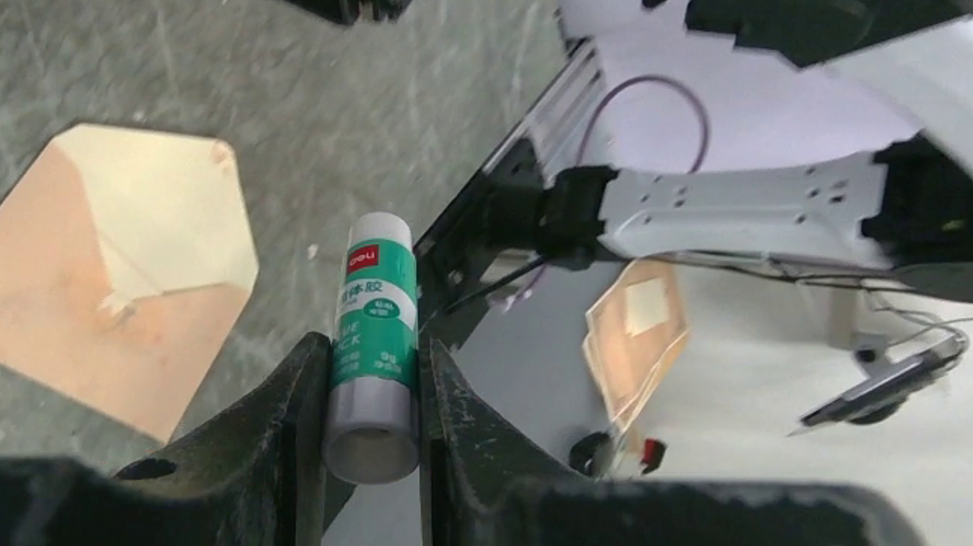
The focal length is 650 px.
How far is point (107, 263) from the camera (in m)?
0.38
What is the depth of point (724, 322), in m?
1.26
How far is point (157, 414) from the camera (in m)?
0.41
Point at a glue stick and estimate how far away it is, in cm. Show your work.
Location: (374, 335)
Endpoints: (334, 349), (415, 349)
Span in pixels = 415 - 334 = 81 px
Physical span ≈ 1.7 cm
Depth = focal length × physical span / span in pixels = 650 × 1.7 / 81 = 13.6 cm
